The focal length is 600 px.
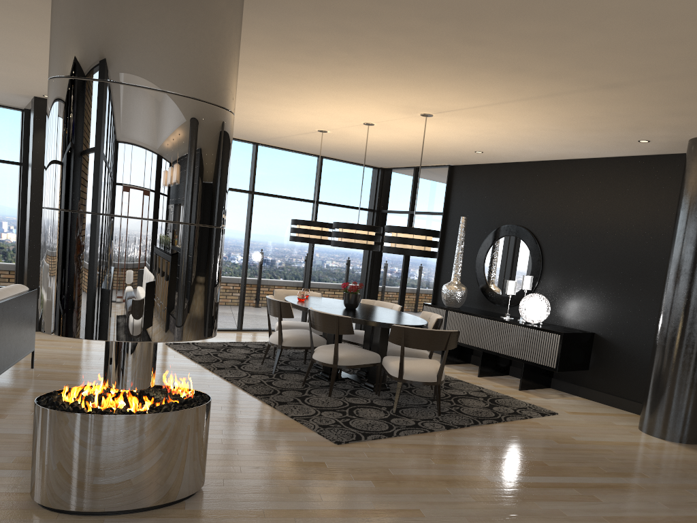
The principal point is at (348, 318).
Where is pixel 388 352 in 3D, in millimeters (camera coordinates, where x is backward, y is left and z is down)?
(-6257, -422, 347)

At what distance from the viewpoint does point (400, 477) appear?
394 centimetres

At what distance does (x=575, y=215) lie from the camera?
7061 millimetres

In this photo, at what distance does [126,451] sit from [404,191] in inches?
288

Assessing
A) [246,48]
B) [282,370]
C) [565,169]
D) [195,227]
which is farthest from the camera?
[565,169]

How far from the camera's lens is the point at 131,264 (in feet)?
9.32

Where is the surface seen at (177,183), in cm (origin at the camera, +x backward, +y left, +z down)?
(-289, 82, -65)

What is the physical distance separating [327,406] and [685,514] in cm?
283

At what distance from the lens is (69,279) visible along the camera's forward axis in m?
2.81

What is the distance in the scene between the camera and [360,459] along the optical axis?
4184mm

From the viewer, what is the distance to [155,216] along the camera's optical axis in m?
2.85

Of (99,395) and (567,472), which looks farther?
(567,472)

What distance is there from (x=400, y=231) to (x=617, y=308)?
2798 mm

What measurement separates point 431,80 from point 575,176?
3.30 metres

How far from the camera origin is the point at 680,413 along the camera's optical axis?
215 inches

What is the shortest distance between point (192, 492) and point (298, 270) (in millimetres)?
6305

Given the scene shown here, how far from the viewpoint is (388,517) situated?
3337 millimetres

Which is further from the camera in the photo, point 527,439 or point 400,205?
point 400,205

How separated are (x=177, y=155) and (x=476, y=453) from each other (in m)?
3.05

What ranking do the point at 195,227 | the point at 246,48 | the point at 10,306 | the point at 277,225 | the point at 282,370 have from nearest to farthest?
1. the point at 195,227
2. the point at 246,48
3. the point at 10,306
4. the point at 282,370
5. the point at 277,225

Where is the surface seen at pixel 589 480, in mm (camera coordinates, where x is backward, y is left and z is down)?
(-4261, -1706, 1143)

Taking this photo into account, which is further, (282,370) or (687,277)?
(282,370)

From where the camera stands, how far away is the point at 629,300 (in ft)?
21.4
